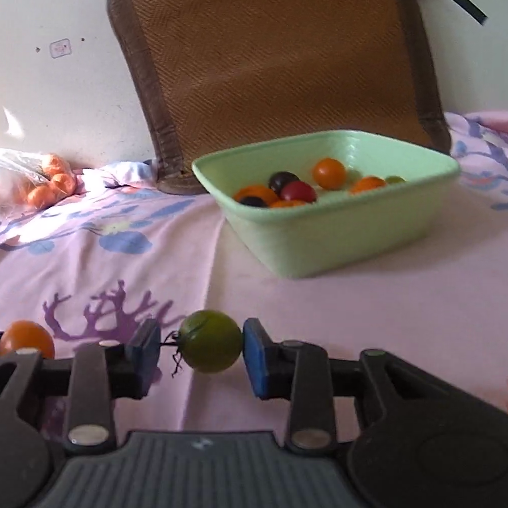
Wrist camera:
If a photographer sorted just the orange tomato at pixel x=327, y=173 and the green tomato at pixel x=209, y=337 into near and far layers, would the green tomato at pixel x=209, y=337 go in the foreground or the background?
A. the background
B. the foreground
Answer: B
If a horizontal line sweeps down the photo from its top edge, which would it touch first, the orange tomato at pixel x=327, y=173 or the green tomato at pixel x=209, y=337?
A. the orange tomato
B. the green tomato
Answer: A
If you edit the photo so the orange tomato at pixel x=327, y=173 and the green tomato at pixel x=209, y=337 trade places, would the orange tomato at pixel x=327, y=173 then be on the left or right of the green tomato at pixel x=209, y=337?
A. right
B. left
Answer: B
